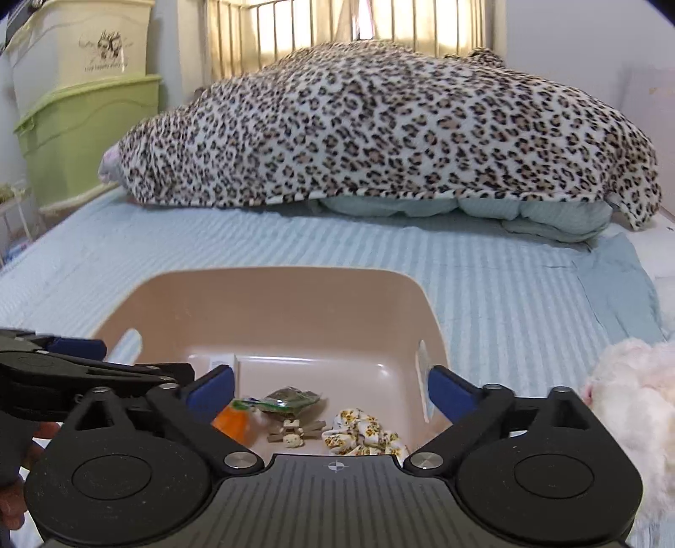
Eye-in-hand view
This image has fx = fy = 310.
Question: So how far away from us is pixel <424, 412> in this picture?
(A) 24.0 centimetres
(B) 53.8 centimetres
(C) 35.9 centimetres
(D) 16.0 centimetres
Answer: (A)

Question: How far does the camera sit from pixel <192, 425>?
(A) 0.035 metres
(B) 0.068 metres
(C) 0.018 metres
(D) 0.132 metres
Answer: (B)

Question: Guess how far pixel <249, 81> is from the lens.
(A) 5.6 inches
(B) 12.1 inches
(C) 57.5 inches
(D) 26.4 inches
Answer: (D)

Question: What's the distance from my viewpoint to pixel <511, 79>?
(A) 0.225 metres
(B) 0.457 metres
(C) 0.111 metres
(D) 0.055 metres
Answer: (B)

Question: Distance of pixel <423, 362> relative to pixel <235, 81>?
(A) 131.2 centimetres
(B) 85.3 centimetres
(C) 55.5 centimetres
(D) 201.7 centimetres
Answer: (B)

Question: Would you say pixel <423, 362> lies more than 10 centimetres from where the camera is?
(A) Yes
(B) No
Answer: (A)

